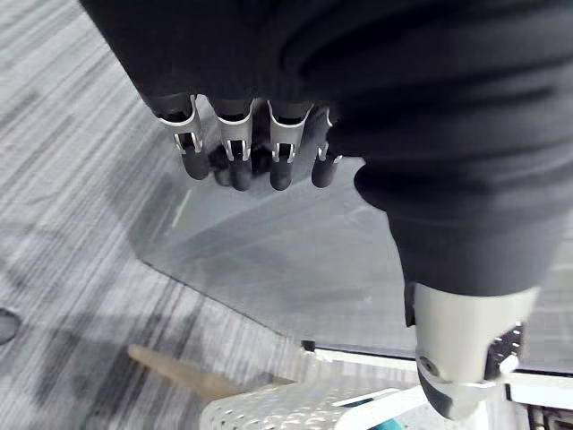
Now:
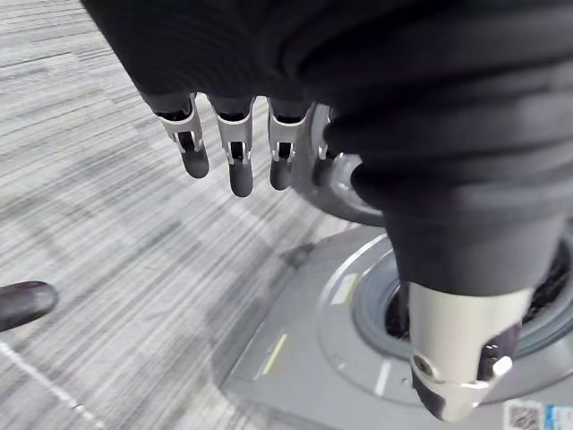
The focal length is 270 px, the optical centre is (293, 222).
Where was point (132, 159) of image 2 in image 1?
out of view
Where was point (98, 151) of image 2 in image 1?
out of view
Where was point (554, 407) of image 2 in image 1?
hidden
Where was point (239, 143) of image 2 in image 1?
on the gripper
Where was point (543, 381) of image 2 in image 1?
hidden
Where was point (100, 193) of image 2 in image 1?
out of view
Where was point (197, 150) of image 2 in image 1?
on the gripper
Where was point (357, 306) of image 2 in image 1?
hidden
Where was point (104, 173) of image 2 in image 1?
out of view
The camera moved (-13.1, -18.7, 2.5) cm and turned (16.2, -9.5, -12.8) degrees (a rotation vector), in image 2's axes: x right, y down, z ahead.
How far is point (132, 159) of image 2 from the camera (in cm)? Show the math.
In image 1: out of view, so can't triangulate
Estimated depth ≈ 60.7 cm
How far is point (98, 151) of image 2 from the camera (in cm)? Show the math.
In image 1: out of view, so can't triangulate
Estimated depth ≈ 57.0 cm
